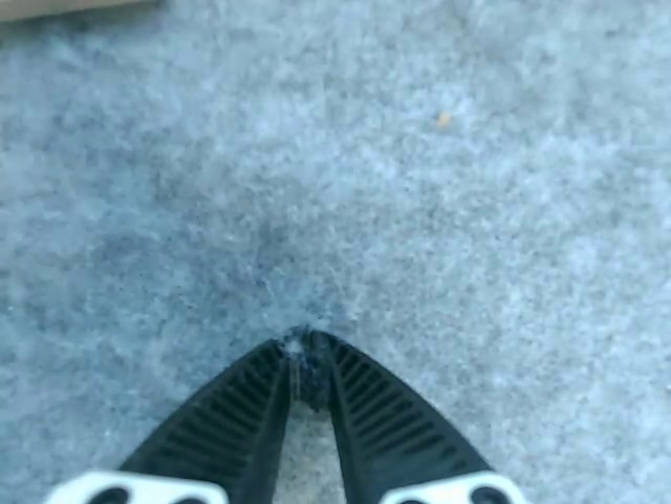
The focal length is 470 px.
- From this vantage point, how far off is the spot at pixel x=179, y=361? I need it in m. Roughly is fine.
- Around 0.12 m.
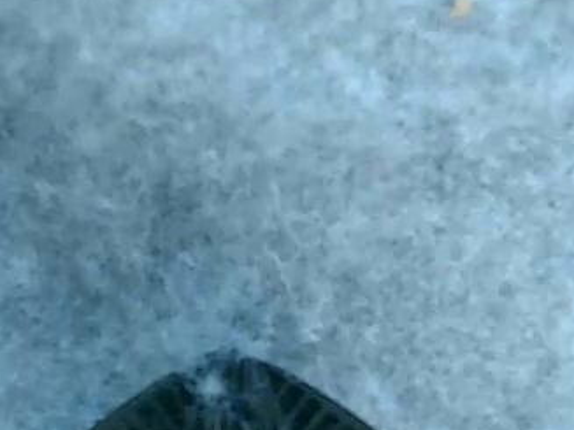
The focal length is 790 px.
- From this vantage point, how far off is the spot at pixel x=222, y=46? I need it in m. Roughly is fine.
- Around 0.11 m.
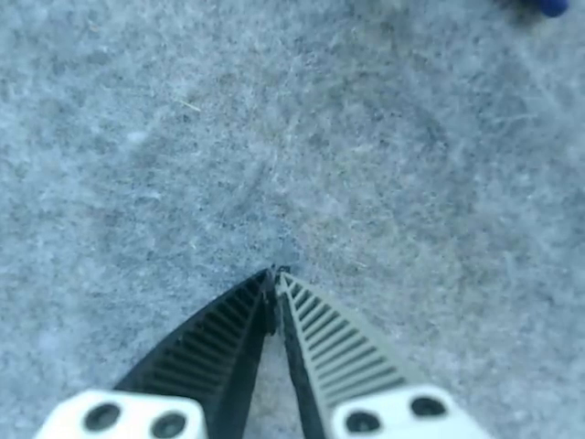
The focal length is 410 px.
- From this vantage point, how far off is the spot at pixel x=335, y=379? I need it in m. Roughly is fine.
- Around 0.08 m.
